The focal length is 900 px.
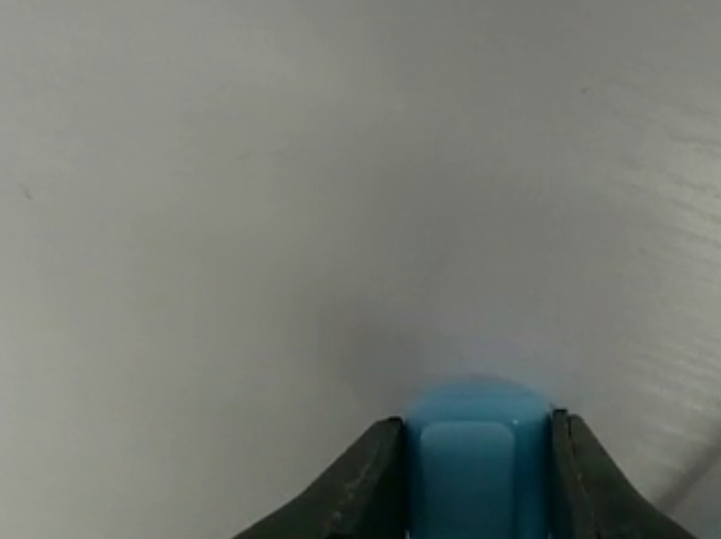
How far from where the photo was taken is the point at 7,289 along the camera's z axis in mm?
169

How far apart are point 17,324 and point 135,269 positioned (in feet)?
0.08

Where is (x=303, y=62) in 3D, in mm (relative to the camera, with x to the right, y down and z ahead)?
(-9, -34, 155)

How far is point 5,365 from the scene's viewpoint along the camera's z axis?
170 mm

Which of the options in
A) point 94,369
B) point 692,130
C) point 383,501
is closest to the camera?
point 383,501

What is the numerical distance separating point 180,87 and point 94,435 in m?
0.06

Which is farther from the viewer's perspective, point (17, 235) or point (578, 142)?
point (17, 235)

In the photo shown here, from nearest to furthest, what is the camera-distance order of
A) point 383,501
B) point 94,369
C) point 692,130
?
point 383,501 → point 692,130 → point 94,369

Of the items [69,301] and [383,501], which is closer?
[383,501]

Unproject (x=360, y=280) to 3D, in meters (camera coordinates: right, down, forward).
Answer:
(0.000, 0.002, 0.153)

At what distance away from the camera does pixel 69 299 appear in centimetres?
16.6

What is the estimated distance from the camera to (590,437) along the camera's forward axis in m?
0.13

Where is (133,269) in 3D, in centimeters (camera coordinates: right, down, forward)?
(-3.8, 0.0, 16.3)

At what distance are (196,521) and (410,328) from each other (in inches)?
2.02

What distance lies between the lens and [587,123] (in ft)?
0.47

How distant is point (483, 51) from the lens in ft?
0.48

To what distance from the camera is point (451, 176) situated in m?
0.15

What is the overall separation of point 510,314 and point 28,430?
88 millimetres

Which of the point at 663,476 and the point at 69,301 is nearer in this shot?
the point at 663,476

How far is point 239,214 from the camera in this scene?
158 mm

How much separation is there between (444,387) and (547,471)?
2.2cm

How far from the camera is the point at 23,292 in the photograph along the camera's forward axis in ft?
0.55

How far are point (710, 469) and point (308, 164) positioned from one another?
0.08 m
